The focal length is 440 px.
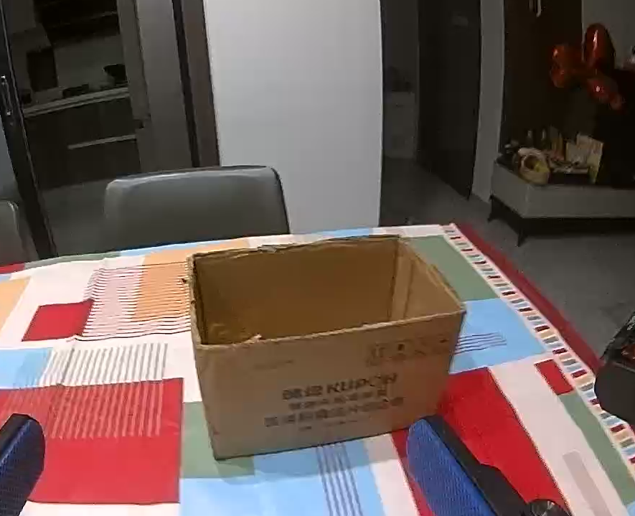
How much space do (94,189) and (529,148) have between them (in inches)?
123.39

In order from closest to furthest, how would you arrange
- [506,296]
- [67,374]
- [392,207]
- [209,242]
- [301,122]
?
[67,374]
[506,296]
[209,242]
[301,122]
[392,207]

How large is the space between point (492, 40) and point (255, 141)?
1878 millimetres

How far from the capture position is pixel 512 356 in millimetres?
540

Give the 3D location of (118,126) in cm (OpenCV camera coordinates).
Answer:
(-151.1, -106.1, 309.3)

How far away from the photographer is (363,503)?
358 mm

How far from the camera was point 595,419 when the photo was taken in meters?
0.437

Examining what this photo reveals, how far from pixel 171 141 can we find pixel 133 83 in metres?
0.287

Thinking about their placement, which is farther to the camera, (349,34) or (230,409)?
(349,34)

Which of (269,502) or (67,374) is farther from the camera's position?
(67,374)

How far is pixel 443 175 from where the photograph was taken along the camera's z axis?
3424 mm

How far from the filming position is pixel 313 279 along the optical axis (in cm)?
48.5

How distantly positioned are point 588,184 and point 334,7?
1.951 m

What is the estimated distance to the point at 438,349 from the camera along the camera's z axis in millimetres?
380

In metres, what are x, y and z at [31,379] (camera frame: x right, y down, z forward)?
(-0.364, 0.155, 0.465)

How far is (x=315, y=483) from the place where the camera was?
377mm

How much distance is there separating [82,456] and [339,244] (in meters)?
0.355

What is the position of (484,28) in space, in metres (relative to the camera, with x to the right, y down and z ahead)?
(1.138, -1.460, 2.427)

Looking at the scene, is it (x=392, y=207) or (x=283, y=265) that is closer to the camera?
(x=283, y=265)

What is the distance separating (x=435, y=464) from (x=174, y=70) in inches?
62.63

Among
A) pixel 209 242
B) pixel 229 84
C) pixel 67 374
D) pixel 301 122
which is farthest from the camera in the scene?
pixel 301 122

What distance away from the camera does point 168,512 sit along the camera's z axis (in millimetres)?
334

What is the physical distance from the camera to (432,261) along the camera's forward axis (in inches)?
29.83
